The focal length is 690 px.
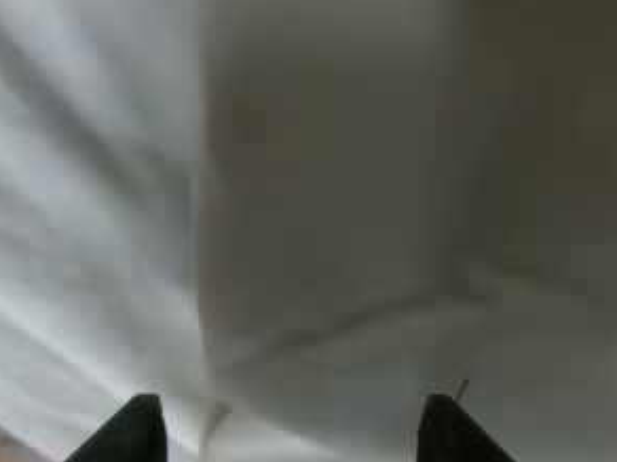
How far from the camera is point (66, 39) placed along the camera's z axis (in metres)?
0.12

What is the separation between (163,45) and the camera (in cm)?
11.8

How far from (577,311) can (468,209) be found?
0.095 feet

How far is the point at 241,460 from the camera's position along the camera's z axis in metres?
0.13

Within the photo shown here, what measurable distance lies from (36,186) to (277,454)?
0.221 feet

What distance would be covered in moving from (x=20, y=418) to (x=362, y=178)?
0.08 meters

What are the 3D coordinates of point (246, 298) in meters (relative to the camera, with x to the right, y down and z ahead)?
(-0.011, 0.012, 0.124)

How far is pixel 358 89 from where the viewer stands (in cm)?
11.6

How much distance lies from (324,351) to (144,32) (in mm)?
65

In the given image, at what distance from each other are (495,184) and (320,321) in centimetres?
4.0

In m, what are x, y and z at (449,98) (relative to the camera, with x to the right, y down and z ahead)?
(0.024, -0.023, 0.117)

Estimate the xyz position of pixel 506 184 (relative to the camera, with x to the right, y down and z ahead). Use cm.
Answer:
(3.5, -0.8, 12.0)

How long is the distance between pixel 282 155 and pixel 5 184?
0.05m

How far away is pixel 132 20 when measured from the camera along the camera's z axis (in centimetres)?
11.7

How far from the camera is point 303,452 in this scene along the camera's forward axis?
0.435 feet

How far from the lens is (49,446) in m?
0.14

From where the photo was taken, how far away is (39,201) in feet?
0.41

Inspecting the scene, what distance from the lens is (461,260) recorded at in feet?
0.41
